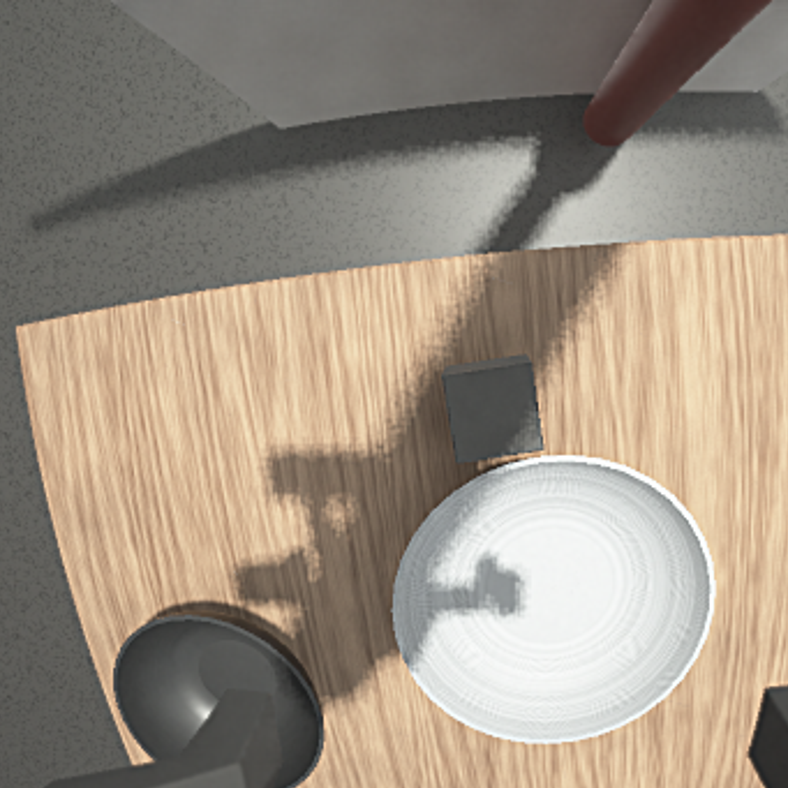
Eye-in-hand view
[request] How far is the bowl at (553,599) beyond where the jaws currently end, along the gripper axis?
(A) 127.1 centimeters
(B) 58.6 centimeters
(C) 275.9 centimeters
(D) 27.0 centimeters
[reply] (D) 27.0 centimeters
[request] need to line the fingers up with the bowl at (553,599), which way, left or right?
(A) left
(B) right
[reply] (B) right
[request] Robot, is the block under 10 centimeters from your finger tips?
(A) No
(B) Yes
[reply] (A) No
